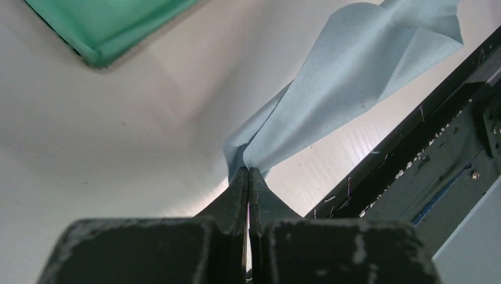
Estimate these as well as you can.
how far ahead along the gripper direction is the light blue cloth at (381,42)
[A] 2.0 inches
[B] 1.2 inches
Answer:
[A] 2.0 inches
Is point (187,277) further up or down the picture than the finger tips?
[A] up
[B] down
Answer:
[B] down
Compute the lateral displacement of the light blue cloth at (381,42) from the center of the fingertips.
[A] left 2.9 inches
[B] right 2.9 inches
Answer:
[B] right 2.9 inches
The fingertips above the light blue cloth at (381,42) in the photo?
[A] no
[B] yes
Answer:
[A] no
